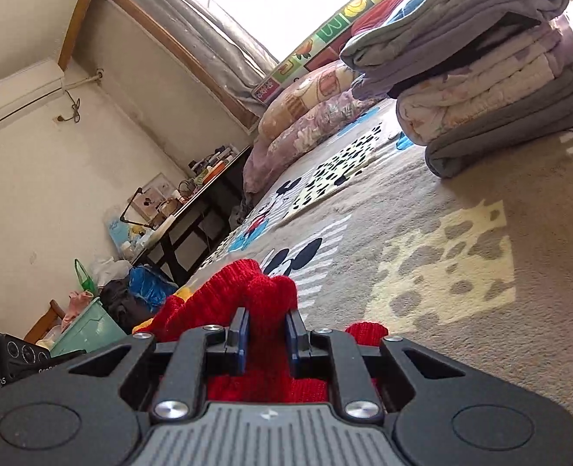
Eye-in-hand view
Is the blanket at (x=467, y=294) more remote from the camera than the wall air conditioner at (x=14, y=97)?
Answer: no
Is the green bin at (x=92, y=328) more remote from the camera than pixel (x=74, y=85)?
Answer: no
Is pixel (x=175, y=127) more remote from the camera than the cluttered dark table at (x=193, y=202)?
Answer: yes
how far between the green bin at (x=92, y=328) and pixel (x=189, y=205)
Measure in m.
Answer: approximately 0.781 m
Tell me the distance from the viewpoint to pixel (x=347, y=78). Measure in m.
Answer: approximately 1.162 m
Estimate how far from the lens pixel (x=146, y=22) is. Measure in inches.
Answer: approximately 65.8 in
